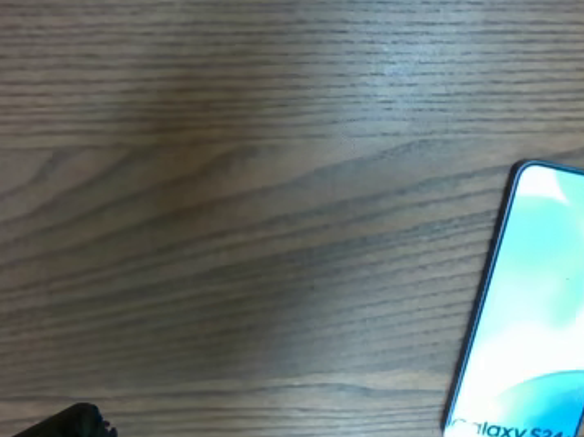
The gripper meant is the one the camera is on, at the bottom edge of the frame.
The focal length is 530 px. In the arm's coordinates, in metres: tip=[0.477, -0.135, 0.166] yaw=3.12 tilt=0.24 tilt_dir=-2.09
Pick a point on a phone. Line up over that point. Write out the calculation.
Phone: at (575, 221)
Going straight down, the gripper lands at: (325, 231)
Offset right in the image ≈ 0.123 m
Offset up in the image ≈ 0.007 m
Image right, in the arm's axes = (cos(yaw), sin(yaw)) = (cos(3.12), sin(3.12)) = (-1.000, 0.022)
Image up, in the arm's axes = (-sin(yaw), cos(yaw)) = (-0.022, -1.000)
Move = offset right · image right + offset up · image up = 0.123 · (-1.000, 0.022) + 0.007 · (-0.022, -1.000) = (-0.123, -0.004) m
Goal = tip + move = (0.477, -0.135) + (-0.123, -0.004) = (0.354, -0.139) m
Length of the move = √((-0.123)² + (-0.004)²) = 0.123 m
Already lined up (within 0.02 m)? 0.123 ≥ 0.02, so no
